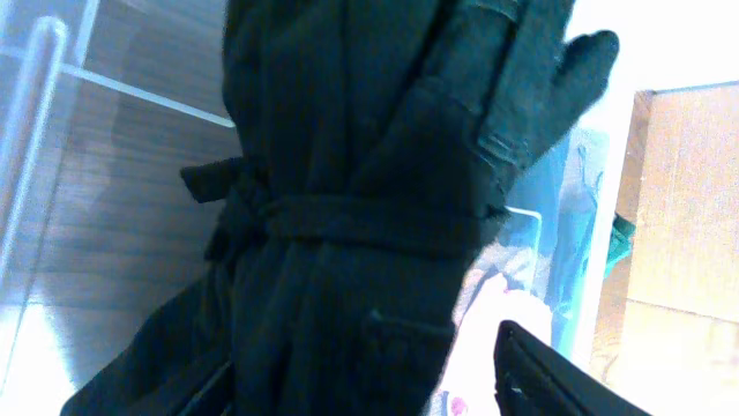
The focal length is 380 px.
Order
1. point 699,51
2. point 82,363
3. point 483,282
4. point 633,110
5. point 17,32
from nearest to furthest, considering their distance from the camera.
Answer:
1. point 17,32
2. point 82,363
3. point 483,282
4. point 699,51
5. point 633,110

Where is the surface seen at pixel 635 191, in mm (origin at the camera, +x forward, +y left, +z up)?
(719, -510, 33)

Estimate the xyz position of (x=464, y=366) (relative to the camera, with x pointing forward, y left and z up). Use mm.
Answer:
(363, -90, -154)

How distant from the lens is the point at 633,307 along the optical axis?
2.447ft

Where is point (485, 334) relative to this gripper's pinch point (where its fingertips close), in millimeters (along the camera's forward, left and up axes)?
(283, -115, -94)

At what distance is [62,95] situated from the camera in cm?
15.6

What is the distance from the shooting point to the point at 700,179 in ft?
2.23

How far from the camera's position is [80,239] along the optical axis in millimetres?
164

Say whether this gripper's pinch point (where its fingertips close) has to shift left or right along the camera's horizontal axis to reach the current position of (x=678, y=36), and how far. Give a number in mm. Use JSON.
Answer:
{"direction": "right", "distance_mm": 457}

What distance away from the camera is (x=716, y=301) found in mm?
659

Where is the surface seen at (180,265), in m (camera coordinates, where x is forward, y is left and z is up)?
(0.192, 0.098, -0.029)

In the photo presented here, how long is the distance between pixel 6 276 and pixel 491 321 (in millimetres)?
367

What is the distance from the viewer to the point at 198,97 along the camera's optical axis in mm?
189

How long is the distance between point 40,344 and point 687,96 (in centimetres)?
94.6

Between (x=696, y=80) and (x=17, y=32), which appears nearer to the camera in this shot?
(x=17, y=32)

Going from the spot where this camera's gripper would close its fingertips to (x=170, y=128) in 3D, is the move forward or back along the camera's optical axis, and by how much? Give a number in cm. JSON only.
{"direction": "forward", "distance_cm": 8.7}

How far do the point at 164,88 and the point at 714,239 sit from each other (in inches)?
34.11

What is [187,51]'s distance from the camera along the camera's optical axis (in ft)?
0.60

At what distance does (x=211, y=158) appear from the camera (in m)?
0.20

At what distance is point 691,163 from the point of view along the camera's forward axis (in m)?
0.69

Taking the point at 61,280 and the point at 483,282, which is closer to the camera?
the point at 61,280

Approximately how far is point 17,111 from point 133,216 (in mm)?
58

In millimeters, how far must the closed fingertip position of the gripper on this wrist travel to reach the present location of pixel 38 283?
153

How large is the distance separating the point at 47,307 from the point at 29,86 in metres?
0.09

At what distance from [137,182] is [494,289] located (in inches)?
12.99

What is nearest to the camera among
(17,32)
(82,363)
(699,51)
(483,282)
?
(17,32)

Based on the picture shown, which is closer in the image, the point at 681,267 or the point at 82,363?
the point at 82,363
